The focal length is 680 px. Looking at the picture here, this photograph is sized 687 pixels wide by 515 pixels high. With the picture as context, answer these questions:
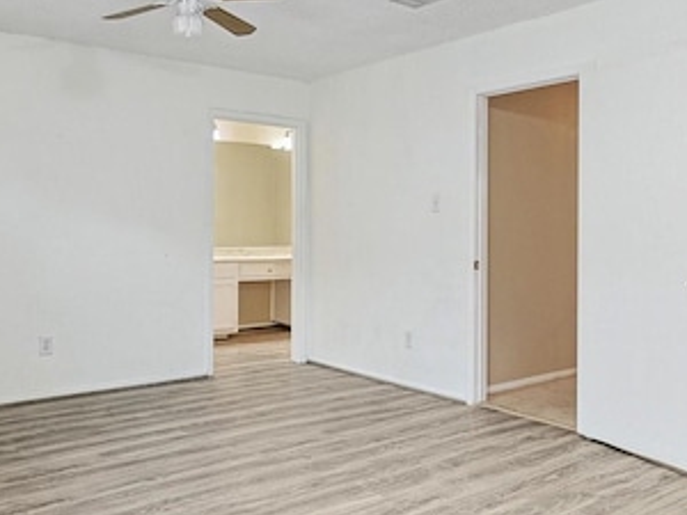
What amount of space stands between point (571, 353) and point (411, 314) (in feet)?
4.69

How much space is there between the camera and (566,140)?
532cm

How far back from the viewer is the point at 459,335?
185 inches

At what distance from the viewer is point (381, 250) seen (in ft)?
17.5

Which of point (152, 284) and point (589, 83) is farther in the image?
point (152, 284)

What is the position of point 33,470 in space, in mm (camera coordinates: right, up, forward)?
(-1531, -1044, 3422)

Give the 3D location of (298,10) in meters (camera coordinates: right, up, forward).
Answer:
(-0.26, 1.45, 3.93)

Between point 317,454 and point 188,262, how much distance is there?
2251 millimetres

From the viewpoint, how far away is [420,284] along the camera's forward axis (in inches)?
196

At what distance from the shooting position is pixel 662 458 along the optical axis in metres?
3.49

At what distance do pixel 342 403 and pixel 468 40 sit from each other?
2.60 m

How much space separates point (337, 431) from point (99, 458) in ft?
4.30

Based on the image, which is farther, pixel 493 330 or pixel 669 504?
pixel 493 330

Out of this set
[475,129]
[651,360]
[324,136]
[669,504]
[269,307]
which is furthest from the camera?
[269,307]

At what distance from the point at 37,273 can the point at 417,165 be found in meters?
2.77

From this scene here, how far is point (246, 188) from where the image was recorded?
27.6 ft

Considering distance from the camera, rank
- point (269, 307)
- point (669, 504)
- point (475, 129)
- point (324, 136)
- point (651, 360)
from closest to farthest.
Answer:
point (669, 504)
point (651, 360)
point (475, 129)
point (324, 136)
point (269, 307)

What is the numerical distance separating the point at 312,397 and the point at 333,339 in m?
1.03

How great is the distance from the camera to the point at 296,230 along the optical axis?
6.04 m

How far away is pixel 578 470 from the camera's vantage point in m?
3.42

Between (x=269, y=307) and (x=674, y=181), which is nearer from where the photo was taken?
(x=674, y=181)

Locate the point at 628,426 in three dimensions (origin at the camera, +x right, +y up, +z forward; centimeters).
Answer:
(152, -90, 368)

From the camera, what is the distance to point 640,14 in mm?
3585
